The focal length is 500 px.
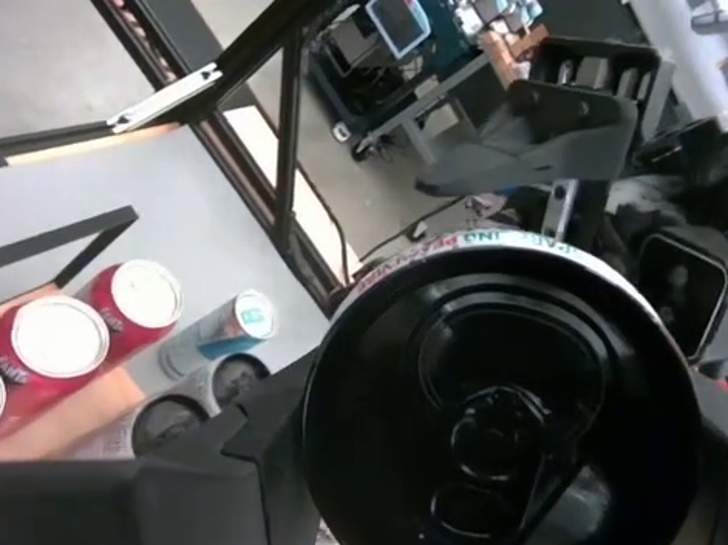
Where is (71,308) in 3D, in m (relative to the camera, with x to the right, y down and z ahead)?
(-0.190, 0.023, 0.340)

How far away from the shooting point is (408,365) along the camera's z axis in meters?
0.079

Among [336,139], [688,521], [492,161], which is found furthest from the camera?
[336,139]

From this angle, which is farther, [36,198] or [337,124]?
[337,124]

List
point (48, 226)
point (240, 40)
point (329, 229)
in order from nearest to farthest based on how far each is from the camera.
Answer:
point (48, 226), point (240, 40), point (329, 229)

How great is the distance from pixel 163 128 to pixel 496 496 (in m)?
0.712

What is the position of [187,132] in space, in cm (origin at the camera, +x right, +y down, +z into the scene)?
(-24.4, -19.6, 71.8)

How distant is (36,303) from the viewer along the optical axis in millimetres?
325

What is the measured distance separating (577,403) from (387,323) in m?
0.032

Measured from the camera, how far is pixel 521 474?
0.252ft

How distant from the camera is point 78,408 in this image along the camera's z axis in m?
0.431

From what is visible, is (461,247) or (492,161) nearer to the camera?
(461,247)

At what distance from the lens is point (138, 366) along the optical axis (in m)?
0.531

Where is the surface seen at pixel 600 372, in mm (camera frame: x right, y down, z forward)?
(36, 15, 74)

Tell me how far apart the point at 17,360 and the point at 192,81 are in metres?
0.466

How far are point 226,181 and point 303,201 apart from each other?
0.524ft

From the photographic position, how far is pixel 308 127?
260.3cm

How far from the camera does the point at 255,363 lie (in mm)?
388

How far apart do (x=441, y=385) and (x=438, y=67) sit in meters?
2.802

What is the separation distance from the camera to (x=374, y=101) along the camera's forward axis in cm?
295.2

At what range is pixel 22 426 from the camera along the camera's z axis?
38.0 centimetres

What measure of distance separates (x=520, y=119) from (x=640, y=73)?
2.00 inches

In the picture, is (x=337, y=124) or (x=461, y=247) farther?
(x=337, y=124)
